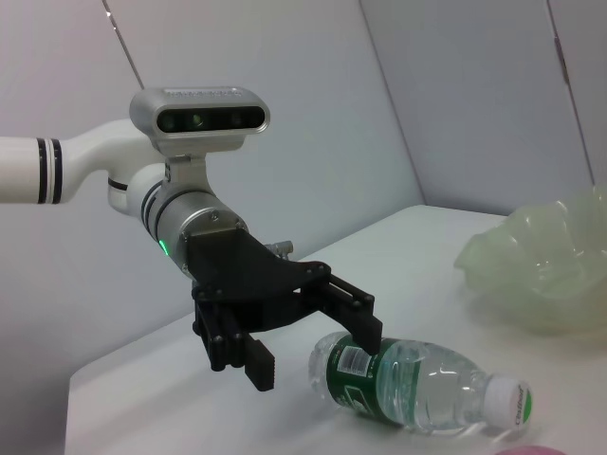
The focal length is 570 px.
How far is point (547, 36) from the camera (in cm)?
58.1
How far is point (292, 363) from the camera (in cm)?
59.7
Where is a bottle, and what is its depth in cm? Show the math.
Pixel: (420, 386)
Edge pixels: (408, 428), (432, 344)
Size in the image = √((432 - 408)² + (428 - 344)²) = 87 px
True size ≈ 6.1 cm
Depth = focal length · true size / size in the image = 570 · 6.1 / 87 = 40.0 cm
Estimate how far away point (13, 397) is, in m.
0.810
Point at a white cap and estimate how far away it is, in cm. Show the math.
Pixel: (508, 400)
Edge pixels: (502, 427), (513, 378)
Size in the image = √((513 - 502)² + (427 - 378)²) = 50 px
True size ≈ 3.2 cm
Depth = focal length · true size / size in the image = 570 · 3.2 / 50 = 36.5 cm
